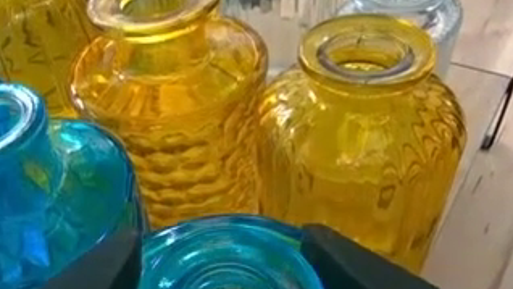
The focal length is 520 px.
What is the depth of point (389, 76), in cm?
13.6
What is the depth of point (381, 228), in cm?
15.6
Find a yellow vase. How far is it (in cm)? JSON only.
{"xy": [362, 117], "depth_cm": 14.3}
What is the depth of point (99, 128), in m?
0.157
